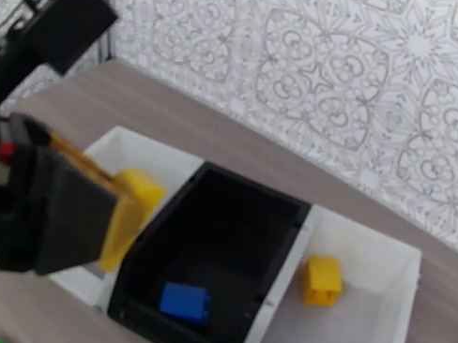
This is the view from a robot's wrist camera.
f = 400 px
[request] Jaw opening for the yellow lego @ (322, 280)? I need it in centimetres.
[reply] 3.8 centimeters
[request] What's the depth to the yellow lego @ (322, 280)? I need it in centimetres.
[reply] 37.3 centimeters
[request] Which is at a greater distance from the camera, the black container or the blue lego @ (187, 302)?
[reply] the black container
